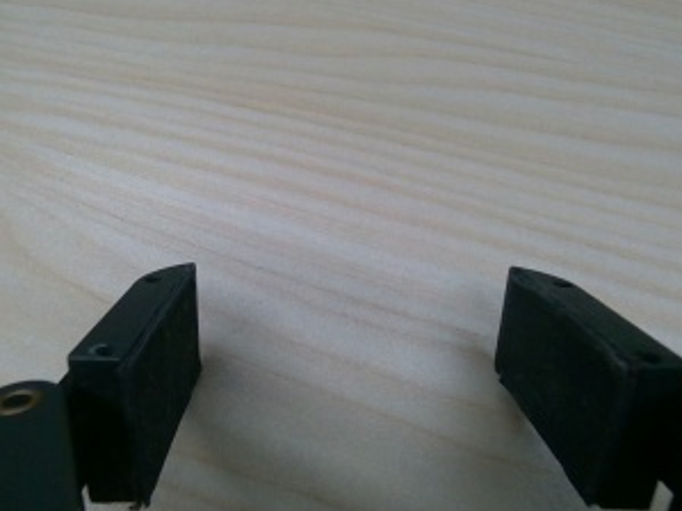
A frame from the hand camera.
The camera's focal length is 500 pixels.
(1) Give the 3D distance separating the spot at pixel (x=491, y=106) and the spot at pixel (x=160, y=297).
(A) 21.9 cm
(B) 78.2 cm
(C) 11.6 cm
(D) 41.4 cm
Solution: C
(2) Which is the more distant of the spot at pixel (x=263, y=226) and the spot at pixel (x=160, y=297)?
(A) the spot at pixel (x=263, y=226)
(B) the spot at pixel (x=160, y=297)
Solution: A
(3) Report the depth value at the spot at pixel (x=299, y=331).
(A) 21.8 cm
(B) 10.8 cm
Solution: B
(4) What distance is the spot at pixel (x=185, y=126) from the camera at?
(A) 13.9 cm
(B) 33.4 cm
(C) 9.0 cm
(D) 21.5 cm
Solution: A
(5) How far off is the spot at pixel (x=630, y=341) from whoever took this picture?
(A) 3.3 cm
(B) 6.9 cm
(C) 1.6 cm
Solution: B
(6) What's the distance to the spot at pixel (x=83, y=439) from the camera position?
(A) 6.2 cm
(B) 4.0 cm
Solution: A
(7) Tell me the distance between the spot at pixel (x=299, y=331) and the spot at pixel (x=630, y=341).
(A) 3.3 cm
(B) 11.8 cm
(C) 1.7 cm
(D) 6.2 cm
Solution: D
